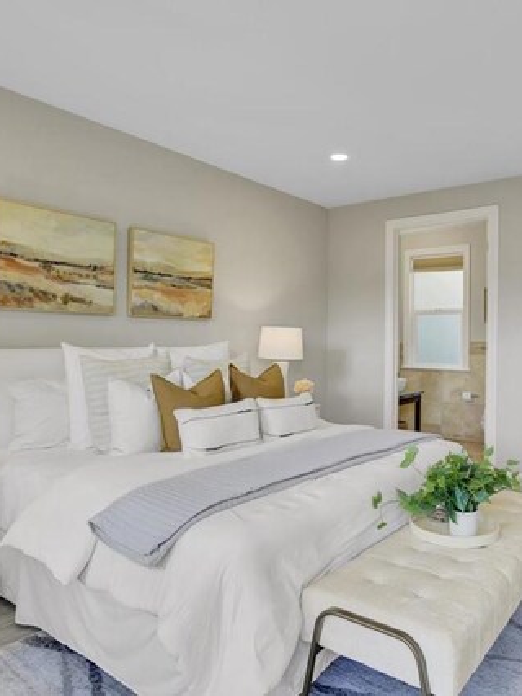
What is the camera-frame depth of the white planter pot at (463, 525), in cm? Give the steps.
Edges: (447, 524), (479, 524)
True size across the line of sight: about 11.8 cm
Size in the image = 479 - 447 = 32 px
Focal length: about 550 px
Distance from the camera = focal length * true size / size in the image = 550 * 11.8 / 32 = 202.8 cm
